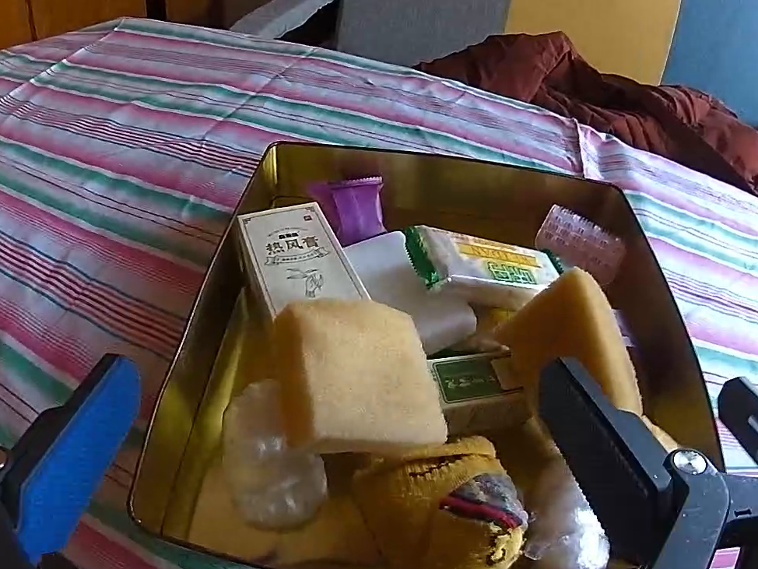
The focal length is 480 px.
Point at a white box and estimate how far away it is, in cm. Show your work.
Location: (291, 249)
Edges: (244, 268), (342, 250)
Span in pixels = sqrt((342 - 244)^2 + (268 - 250)^2) = 100 px
True span ≈ 5.5 cm
Distance from the camera = focal length * true span / span in pixels = 480 * 5.5 / 100 = 26.4 cm
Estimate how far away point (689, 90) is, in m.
0.603
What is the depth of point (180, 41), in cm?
62.8
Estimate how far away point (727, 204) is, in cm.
42.7
